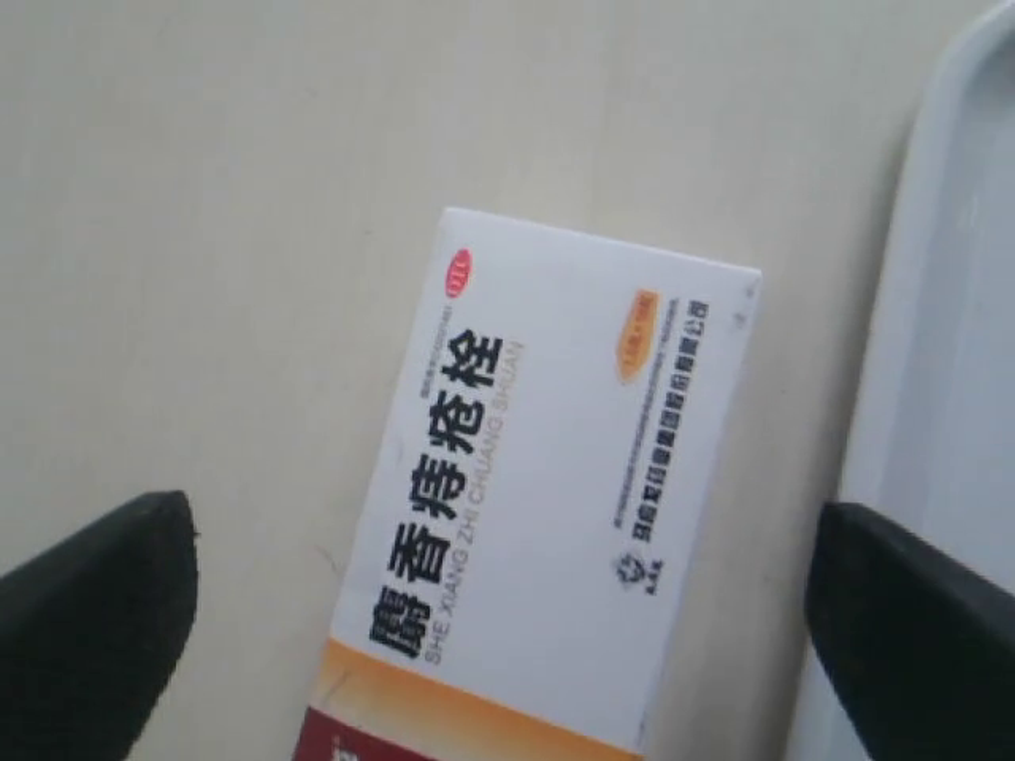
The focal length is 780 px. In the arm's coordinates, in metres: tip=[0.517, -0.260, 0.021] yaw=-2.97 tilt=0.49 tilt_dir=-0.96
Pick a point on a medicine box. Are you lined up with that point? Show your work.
Medicine box: at (540, 525)
Going straight down, the gripper lands at: (527, 542)
Error right in the picture ≈ 0.002 m
Error up in the picture ≈ 0.003 m
Picture right, in the arm's axes = (cos(yaw), sin(yaw)) = (cos(-2.97), sin(-2.97)) = (-0.985, -0.171)
Picture up, in the arm's axes = (-sin(yaw), cos(yaw)) = (0.171, -0.985)
Move = error right × picture right + error up × picture up = 0.002 × (-0.985, -0.171) + 0.003 × (0.171, -0.985) = (-0.001, -0.003) m
Target = tip + move = (0.517, -0.260) + (-0.001, -0.003) = (0.516, -0.263) m
Length of the move = √((-0.001)² + (-0.003)²) = 0.003 m
Lined up (within 0.02 m)? 0.003 < 0.02, so yes
